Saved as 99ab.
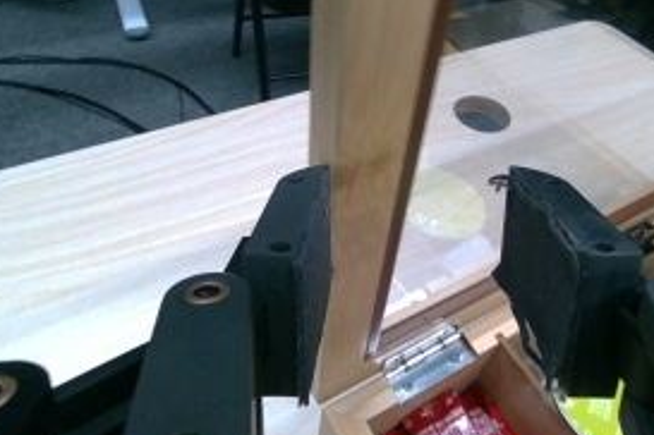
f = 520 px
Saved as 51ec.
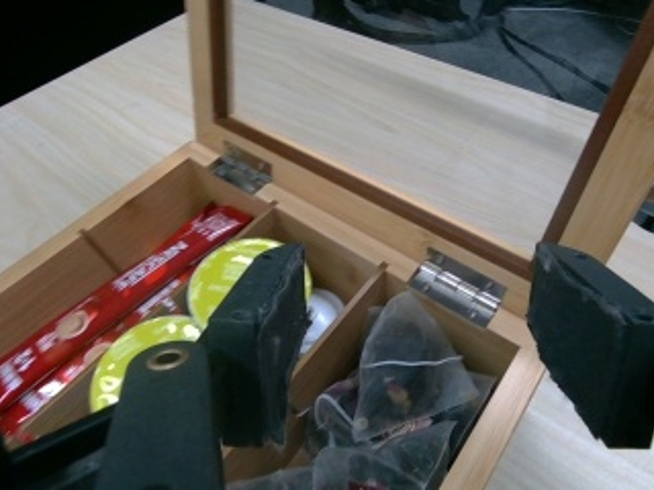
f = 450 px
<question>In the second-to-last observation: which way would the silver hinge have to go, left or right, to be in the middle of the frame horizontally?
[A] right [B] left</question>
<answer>[B] left</answer>
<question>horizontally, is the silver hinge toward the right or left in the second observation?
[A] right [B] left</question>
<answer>[A] right</answer>
